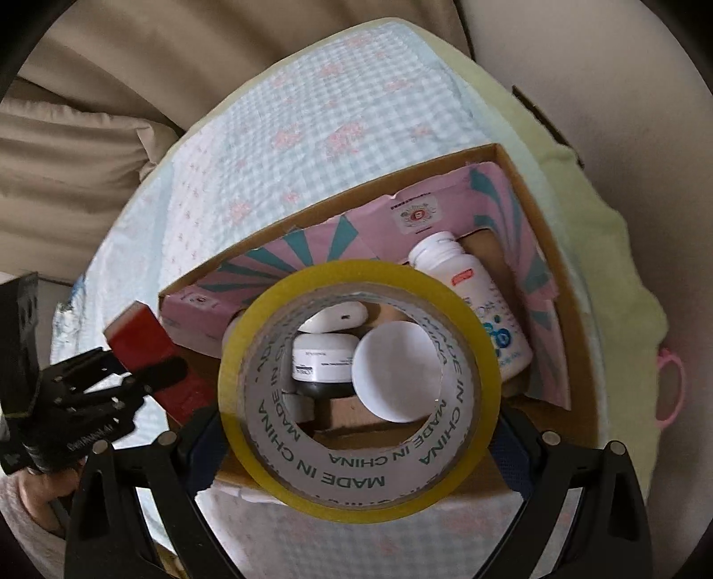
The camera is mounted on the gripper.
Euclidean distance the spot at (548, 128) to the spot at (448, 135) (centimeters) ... 35.3
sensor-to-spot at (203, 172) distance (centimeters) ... 40.1
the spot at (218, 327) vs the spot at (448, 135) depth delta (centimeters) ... 5.3
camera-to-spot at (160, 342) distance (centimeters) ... 15.2
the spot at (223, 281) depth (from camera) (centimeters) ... 21.3
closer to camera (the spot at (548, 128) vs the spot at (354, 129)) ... spot at (354, 129)
